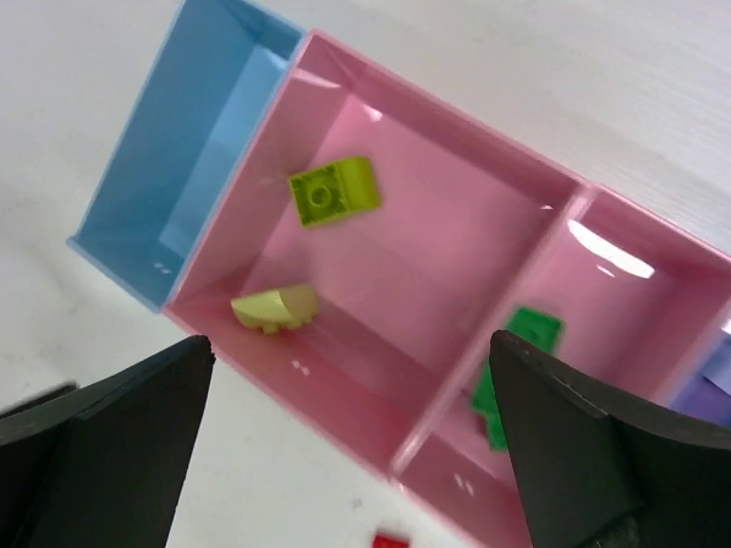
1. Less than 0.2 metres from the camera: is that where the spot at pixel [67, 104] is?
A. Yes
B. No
B
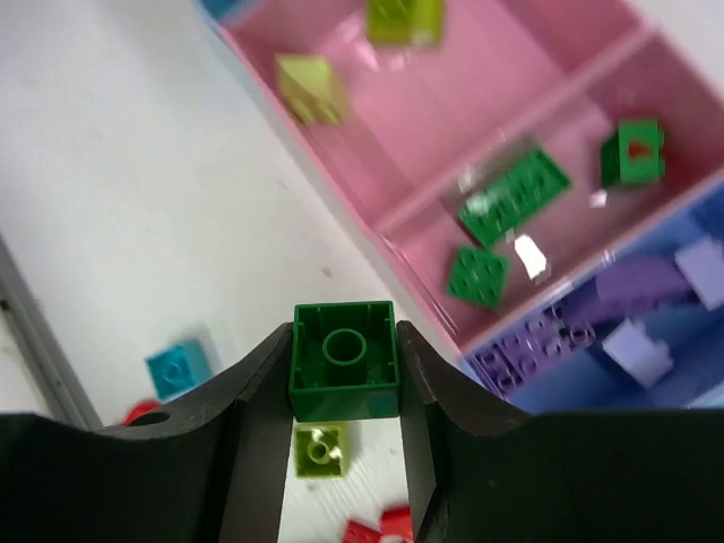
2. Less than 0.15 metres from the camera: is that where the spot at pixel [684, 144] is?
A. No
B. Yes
A
